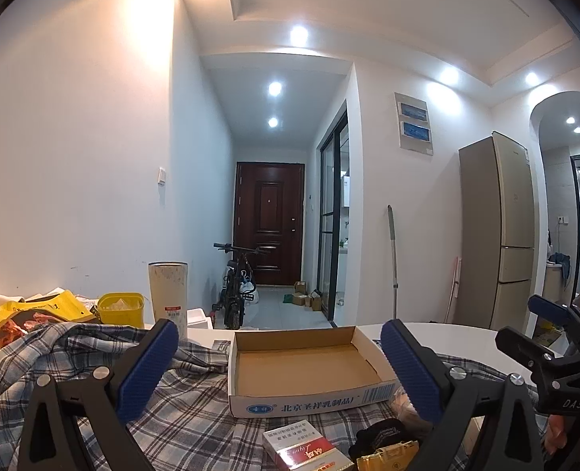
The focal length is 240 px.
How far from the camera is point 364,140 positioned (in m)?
1.593

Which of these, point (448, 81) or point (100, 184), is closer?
point (100, 184)

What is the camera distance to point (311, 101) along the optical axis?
244.0cm

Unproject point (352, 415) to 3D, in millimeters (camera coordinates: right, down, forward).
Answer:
(84, 230, 244)

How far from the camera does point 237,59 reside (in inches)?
63.25

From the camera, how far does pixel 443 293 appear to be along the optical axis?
1.644 meters

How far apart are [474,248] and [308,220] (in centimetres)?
272.5

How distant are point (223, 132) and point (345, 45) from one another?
192.1 centimetres

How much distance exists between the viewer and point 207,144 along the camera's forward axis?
2177mm

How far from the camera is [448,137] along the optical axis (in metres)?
1.650

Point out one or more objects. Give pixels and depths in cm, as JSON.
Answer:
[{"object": "white round table", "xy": [459, 335], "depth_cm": 47.9}, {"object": "plaid shirt", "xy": [184, 405], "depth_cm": 24.0}]

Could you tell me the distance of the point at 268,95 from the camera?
7.787ft

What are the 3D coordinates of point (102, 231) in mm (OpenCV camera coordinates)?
(-707, -27, 726)

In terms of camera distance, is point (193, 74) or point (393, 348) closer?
point (393, 348)

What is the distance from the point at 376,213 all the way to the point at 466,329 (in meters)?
1.165

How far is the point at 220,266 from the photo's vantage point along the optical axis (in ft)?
10.486

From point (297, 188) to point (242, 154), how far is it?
115.5 cm
